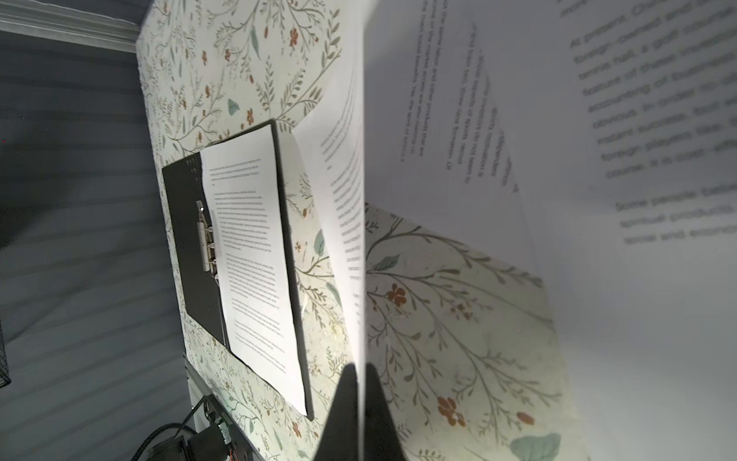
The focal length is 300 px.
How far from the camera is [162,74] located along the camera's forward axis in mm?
514

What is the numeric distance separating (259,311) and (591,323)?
35.0 centimetres

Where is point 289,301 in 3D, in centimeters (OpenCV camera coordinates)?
(-8.7, 7.2, 32.5)

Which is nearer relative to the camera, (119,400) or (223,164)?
(223,164)

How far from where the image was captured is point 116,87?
2.108 ft

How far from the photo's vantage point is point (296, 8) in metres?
0.23

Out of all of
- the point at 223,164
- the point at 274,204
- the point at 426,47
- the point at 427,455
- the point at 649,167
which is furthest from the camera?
the point at 223,164

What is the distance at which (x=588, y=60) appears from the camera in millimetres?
117

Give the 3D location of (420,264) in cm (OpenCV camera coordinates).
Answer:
(3.3, 2.0, 19.6)

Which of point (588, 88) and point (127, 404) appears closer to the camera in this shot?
point (588, 88)

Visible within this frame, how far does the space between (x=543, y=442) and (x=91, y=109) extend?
0.90 m

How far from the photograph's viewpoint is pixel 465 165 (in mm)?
161

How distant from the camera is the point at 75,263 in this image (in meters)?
0.62

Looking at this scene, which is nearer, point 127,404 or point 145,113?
point 145,113

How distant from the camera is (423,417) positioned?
0.720ft

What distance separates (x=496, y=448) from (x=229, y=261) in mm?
377

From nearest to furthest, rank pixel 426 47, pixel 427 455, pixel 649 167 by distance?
pixel 649 167 → pixel 426 47 → pixel 427 455

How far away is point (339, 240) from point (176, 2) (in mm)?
446

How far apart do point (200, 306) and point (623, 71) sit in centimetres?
66.0

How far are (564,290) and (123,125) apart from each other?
0.88m

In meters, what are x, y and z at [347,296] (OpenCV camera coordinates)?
(-0.018, 0.051, 0.251)

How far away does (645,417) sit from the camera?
130 millimetres

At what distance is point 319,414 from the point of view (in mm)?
327
